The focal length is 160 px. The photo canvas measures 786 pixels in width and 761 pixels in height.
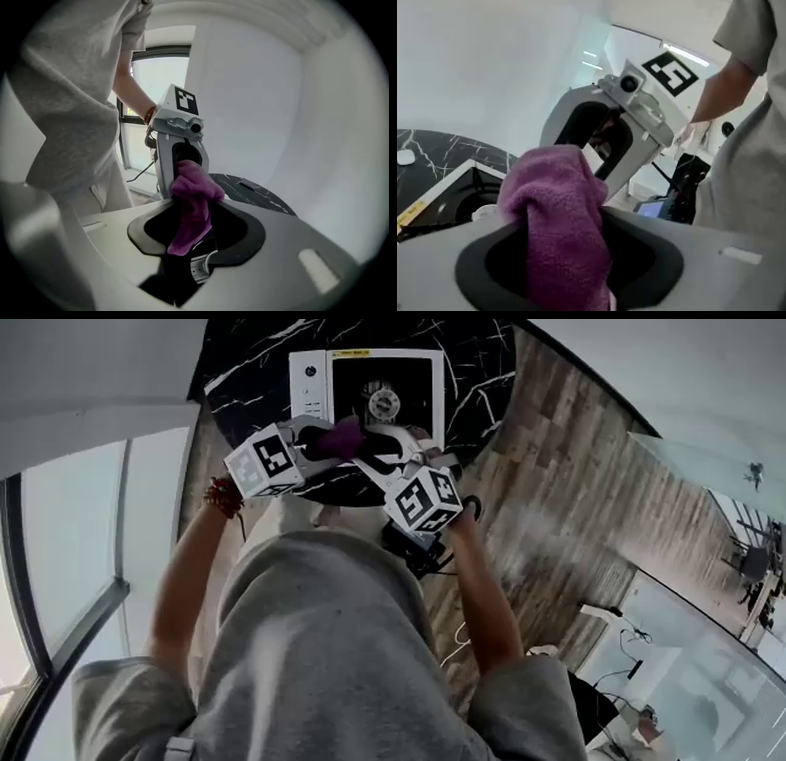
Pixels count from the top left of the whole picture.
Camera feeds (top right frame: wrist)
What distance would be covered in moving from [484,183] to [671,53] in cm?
37.6

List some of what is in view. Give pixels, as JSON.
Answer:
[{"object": "magenta terry cloth", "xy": [562, 250]}]

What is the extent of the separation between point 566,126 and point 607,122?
0.05m

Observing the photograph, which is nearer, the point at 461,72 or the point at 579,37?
the point at 461,72

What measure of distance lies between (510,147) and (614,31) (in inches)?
105.69

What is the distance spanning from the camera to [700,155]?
5.196 feet

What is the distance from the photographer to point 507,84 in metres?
0.95

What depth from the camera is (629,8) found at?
2.01 meters

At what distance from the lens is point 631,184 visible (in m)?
2.48

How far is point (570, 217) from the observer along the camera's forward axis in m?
0.07

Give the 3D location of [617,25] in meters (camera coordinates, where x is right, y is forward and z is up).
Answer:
(0.540, 2.217, 2.228)

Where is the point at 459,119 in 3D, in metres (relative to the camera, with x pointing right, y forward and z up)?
(-0.780, 0.724, 0.192)

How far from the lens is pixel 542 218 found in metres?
0.08

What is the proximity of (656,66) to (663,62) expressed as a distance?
14mm

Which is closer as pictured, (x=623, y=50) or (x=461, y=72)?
(x=461, y=72)

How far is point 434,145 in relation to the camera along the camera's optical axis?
0.36m

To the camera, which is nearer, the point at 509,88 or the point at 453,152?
the point at 453,152

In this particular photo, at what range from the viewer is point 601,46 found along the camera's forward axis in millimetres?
2075
